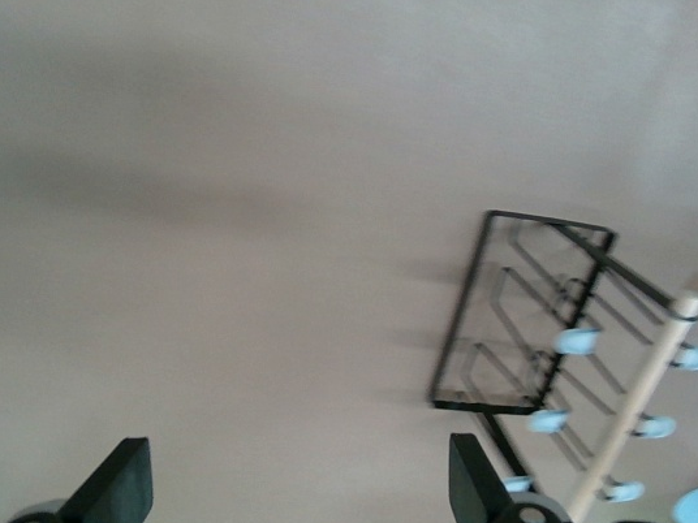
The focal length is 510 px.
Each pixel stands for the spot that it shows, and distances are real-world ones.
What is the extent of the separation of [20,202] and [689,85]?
1.927ft

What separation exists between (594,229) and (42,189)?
0.50 m

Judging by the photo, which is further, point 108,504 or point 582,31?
point 582,31

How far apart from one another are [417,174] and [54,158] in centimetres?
30.6

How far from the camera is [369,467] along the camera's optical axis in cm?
59.1

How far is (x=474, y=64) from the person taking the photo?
415mm

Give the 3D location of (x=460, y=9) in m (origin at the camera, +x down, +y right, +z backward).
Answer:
(-0.199, 0.088, -0.396)

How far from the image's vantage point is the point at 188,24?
0.38m

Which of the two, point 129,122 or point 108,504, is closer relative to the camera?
point 108,504

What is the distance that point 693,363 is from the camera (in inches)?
15.05

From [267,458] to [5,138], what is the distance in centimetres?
40.8

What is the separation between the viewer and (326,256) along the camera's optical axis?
471 millimetres

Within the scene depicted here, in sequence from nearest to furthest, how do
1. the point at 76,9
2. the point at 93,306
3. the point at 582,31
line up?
the point at 76,9
the point at 582,31
the point at 93,306

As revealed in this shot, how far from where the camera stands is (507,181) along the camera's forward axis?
0.46 metres

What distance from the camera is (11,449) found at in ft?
1.70

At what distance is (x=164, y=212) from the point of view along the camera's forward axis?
1.424 feet

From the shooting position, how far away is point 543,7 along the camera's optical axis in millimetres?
404

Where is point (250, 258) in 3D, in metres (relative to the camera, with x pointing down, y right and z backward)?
(-0.003, -0.091, -0.462)

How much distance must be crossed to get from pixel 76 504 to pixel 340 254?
368 mm

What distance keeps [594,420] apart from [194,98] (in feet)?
1.85

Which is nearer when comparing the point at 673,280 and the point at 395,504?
the point at 673,280

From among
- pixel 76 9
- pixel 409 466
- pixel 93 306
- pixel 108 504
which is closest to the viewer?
pixel 108 504

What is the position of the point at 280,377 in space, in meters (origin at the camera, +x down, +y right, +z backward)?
(0.120, -0.071, -0.522)
